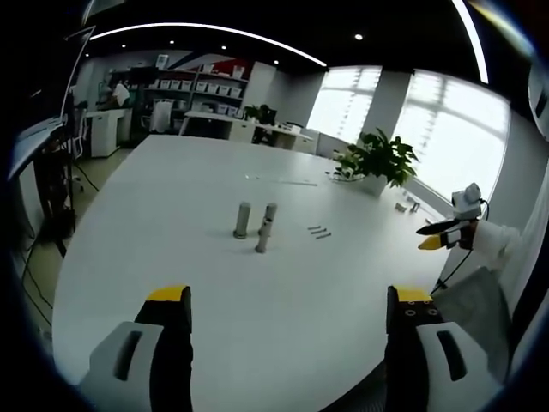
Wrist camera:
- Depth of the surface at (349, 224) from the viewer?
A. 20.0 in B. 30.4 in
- A.
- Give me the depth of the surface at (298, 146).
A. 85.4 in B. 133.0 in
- B.
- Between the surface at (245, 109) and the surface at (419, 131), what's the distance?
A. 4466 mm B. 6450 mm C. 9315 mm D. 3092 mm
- D.
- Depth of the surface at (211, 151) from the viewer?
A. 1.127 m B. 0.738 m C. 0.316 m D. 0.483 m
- B.
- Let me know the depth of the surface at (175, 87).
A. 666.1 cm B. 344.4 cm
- B.
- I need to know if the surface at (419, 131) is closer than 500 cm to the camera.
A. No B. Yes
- B.
